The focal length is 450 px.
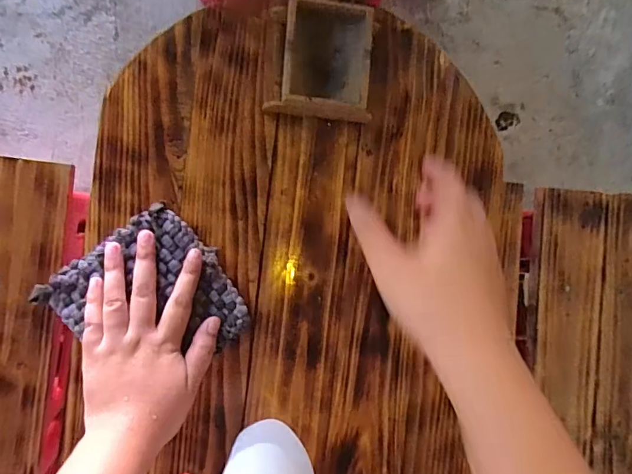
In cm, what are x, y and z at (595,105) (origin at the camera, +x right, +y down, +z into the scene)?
(54.4, -25.7, 88.0)

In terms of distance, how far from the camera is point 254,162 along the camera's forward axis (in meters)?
0.400

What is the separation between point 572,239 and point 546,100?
41.6cm

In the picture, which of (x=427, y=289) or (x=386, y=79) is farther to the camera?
(x=386, y=79)

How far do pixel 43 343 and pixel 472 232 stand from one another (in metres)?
0.426

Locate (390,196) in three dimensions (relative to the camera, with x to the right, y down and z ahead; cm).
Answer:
(7.0, -3.8, 42.2)

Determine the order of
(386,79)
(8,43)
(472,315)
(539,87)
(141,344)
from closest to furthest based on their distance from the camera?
1. (472,315)
2. (141,344)
3. (386,79)
4. (8,43)
5. (539,87)

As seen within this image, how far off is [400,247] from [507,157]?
677 millimetres

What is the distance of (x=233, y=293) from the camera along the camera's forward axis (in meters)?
0.390

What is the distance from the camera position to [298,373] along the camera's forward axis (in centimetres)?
40.7

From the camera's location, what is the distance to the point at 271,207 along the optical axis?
403 millimetres

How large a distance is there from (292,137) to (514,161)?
23.36 inches

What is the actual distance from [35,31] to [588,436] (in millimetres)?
974

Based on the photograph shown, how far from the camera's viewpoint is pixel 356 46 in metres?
0.384

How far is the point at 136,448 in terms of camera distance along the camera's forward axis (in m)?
0.320

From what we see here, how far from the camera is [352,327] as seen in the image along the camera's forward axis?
41.7 centimetres

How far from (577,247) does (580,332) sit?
4.17 inches

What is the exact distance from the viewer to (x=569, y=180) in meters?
0.881

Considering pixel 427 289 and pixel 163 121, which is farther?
pixel 163 121

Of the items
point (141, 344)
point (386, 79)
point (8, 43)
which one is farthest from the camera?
point (8, 43)

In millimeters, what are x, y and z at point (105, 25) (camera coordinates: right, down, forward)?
(-343, -344, 716)

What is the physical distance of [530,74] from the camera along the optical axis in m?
0.852

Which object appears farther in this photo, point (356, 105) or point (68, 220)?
point (68, 220)
